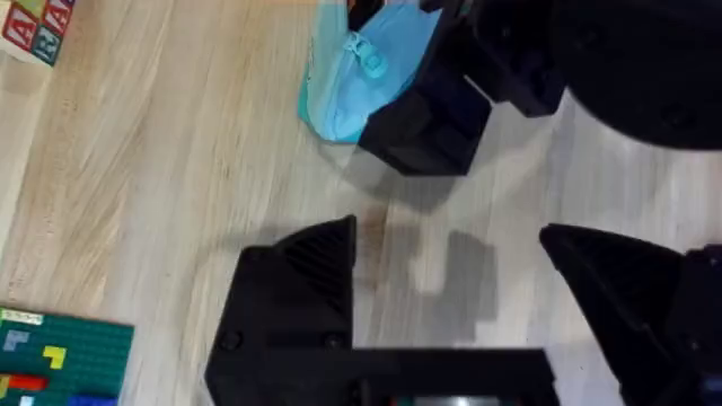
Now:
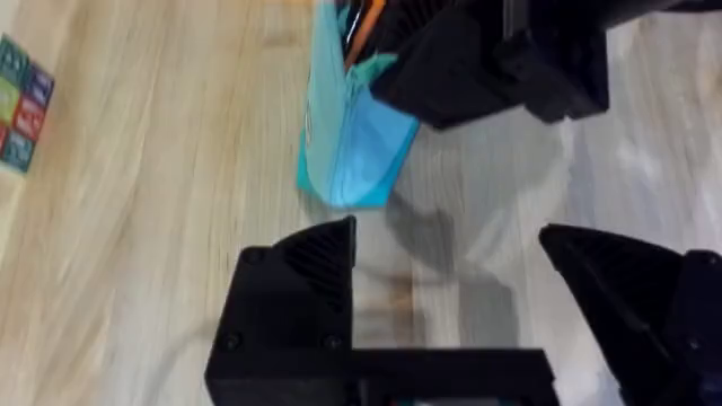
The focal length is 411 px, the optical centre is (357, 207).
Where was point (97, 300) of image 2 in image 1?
[113, 189]
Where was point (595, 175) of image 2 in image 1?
[574, 143]
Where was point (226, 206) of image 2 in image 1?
[231, 123]
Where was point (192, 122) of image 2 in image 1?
[208, 37]
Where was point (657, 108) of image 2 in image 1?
hidden
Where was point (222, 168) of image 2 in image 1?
[231, 86]
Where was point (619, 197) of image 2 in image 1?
[592, 167]
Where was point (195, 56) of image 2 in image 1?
out of view
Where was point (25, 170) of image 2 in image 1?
[52, 63]
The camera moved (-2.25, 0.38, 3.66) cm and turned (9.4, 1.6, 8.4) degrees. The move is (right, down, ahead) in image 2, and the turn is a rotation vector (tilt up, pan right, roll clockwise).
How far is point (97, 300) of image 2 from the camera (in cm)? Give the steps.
Match in image 1: (113, 189)
Lens distortion: small
Corrected for the turn = (113, 189) rotated by (-9.4, -1.6, -8.4) degrees = (99, 295)
Shift in y = 295 - 300 = -5 px, too small to triangulate
Depth by eye: about 31.3 cm
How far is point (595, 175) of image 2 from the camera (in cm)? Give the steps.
Match in image 1: (574, 143)
Lens distortion: small
Corrected for the turn = (574, 143) rotated by (-9.4, -1.6, -8.4) degrees = (549, 182)
Shift in x = 549 - 595 = -46 px
Pixels from centre = 549 - 357 = 192 px
Depth = (focal length * move right - pixels from centre * move ahead) / shift = (411 * (-2.25) - 192 * 3.66) / (-46) = (-924.75 - 702.72) / (-46) = -1627.47 / (-46) = 35.4 cm
